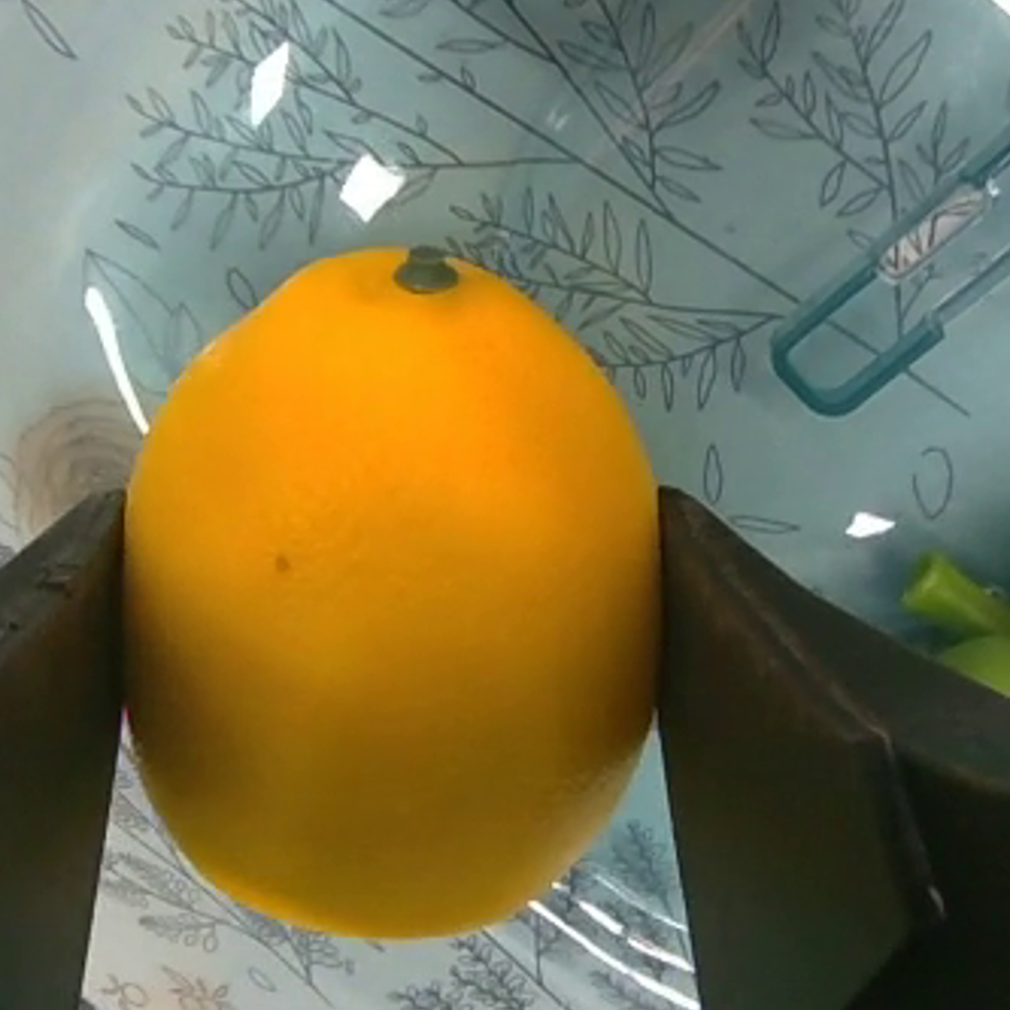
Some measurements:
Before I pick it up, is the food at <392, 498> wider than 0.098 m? No
